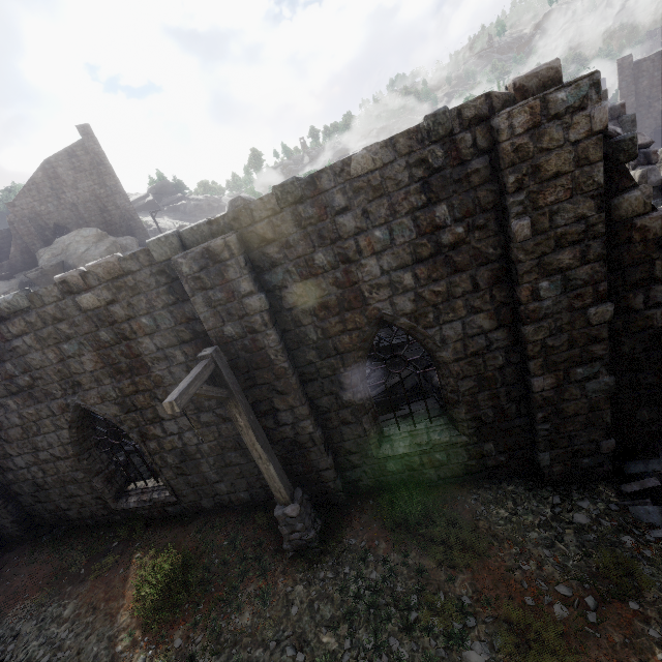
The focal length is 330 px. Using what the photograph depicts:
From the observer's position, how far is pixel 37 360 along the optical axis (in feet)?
24.8

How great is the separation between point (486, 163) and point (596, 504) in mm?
6588

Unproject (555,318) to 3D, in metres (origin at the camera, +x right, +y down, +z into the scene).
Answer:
(3.78, -0.22, 5.55)

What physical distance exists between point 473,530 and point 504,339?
12.3ft

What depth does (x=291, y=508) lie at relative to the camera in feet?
21.8

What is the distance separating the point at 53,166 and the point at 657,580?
48647 mm

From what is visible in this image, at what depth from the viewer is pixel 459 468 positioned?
7402 millimetres

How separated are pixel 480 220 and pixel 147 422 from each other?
27.0 ft

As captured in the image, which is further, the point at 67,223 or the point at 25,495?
the point at 67,223

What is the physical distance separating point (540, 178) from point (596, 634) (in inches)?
257

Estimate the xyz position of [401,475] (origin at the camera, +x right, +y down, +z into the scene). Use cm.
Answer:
(165, 336, 770)

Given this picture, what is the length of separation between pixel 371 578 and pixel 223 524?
4.09m

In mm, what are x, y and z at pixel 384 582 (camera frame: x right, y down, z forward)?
(969, 4580, 6020)

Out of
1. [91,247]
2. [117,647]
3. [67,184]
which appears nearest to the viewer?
[117,647]

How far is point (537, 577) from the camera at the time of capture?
5484 millimetres

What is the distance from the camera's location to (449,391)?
673 cm

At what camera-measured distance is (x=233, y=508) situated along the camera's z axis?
8.69m

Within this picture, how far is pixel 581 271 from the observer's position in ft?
17.2

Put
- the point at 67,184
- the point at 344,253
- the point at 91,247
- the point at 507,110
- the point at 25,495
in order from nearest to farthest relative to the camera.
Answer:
the point at 507,110, the point at 344,253, the point at 25,495, the point at 91,247, the point at 67,184

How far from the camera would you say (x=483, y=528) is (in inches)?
255

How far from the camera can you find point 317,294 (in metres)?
6.20

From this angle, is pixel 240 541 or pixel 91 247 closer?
pixel 240 541

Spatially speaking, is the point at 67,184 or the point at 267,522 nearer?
the point at 267,522
